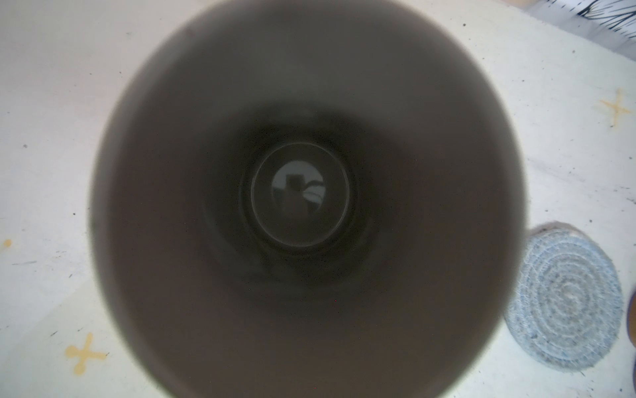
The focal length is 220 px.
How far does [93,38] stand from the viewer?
0.515 ft

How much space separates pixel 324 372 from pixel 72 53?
0.776ft

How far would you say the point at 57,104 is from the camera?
151 millimetres

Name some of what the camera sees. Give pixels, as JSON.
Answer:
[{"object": "grey mug", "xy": [310, 275]}]

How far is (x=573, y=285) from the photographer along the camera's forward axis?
181 mm

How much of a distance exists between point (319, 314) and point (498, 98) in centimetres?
22.3

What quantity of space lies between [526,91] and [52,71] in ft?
1.215

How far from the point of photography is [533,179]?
0.627ft

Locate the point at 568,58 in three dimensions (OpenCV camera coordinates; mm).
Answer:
(237, -114, 204)

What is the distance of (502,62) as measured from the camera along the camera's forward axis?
7.70 inches

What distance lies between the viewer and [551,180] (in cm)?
19.3

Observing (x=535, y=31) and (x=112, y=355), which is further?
(x=535, y=31)

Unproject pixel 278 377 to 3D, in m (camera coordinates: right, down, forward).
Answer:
(-0.009, 0.047, 0.061)

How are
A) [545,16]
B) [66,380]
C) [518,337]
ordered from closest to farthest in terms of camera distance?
[66,380], [518,337], [545,16]

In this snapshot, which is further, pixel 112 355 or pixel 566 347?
pixel 566 347

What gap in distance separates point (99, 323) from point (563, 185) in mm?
371

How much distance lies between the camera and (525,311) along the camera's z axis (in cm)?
17.5

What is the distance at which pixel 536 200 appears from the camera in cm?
19.0
